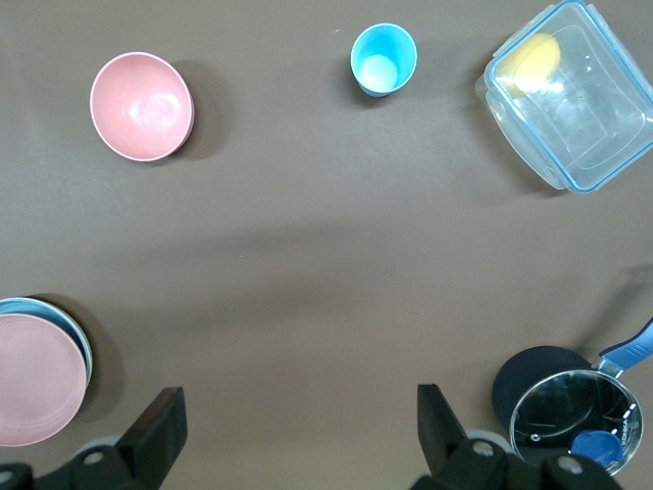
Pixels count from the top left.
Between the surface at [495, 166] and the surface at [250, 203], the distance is 13.8 inches.
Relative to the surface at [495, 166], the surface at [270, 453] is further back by 3.6 inches.
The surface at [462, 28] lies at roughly 20.5 inches from the camera.
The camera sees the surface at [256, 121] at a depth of 21.8 inches.
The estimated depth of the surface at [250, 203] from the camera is 22.6 inches.
